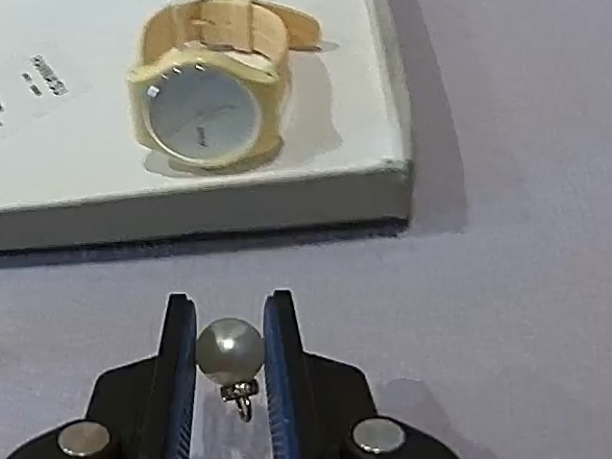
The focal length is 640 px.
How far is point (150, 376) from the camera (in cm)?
9.4
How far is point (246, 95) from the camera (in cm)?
19.1
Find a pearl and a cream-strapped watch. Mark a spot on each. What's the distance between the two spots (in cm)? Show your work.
Pearl: at (228, 347), depth ≈ 12.4 cm
Cream-strapped watch: at (211, 79), depth ≈ 18.9 cm
Difference in the image plane ≈ 6.1 cm
Depth difference = 18.9 - 12.4 = 6.5 cm
Distance = sqrt(difference in the image plane^2 + depth difference^2) = sqrt(6.1^2 + 6.5^2) = 8.9 cm
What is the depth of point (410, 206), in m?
0.18
